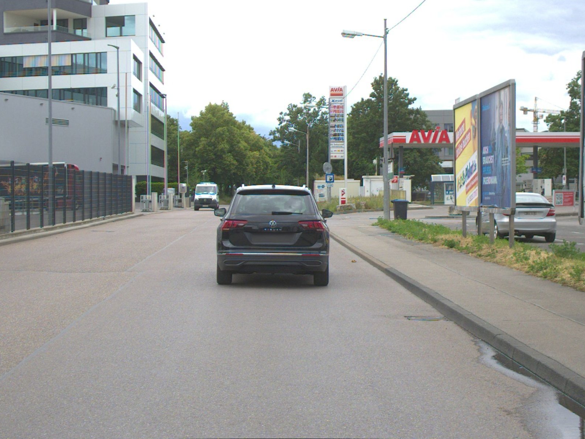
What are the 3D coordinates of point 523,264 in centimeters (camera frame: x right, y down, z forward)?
(422, 82, 2294)

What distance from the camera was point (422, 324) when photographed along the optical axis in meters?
14.9

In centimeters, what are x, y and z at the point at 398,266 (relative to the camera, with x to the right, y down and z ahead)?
(200, 89, 2372)

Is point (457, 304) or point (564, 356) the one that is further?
point (457, 304)

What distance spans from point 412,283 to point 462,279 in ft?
2.85

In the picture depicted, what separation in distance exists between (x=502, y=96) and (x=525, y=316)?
14.6m

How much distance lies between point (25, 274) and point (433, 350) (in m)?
11.6

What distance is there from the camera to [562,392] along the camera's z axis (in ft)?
32.4

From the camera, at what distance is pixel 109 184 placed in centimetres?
5664

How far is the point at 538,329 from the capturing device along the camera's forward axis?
13.0 m

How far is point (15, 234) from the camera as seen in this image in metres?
35.2

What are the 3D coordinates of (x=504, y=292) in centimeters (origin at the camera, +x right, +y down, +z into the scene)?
(297, 102, 1762)

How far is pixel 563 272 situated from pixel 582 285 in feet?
4.00

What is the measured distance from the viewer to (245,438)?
7792 mm

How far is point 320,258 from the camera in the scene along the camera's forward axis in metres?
19.0

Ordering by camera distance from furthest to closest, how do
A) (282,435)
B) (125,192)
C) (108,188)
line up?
(125,192) > (108,188) > (282,435)

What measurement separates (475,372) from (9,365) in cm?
403

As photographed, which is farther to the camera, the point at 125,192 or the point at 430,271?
the point at 125,192

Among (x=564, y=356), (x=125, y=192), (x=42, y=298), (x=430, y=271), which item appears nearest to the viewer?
(x=564, y=356)

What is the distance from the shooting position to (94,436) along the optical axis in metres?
7.74

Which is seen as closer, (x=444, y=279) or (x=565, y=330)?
(x=565, y=330)

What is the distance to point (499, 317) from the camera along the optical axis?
14494 mm

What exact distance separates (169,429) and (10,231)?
91.6 ft
